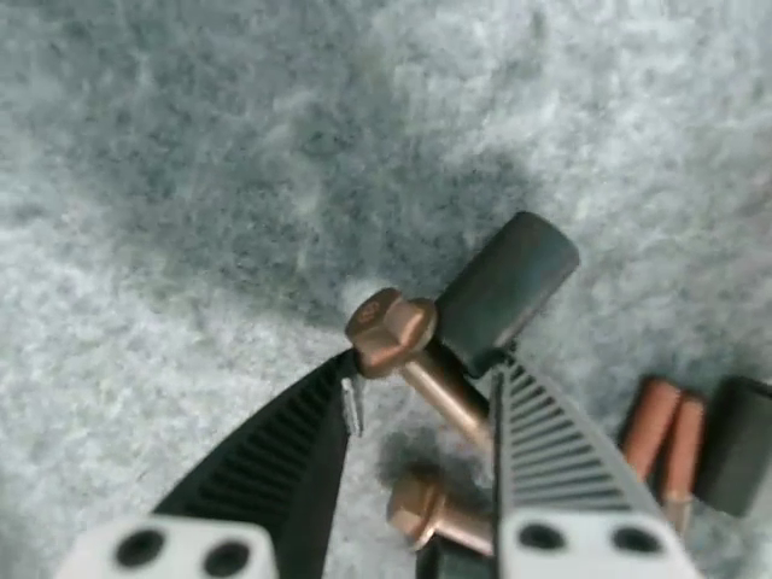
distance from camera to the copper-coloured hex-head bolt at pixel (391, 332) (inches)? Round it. The copper-coloured hex-head bolt at pixel (391, 332) sits about 4in away.
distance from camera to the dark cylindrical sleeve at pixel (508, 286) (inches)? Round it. The dark cylindrical sleeve at pixel (508, 286) sits about 5in away.
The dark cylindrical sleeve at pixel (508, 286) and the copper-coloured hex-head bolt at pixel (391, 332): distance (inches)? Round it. My estimate is 1in.
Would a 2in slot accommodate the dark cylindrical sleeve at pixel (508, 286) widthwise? yep
